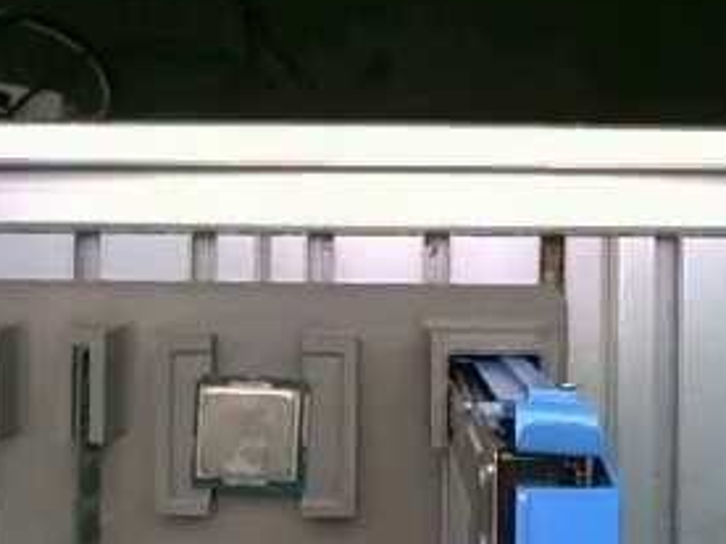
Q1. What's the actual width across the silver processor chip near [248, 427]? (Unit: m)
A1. 0.034m

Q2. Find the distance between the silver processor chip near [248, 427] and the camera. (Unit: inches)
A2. 13.2in

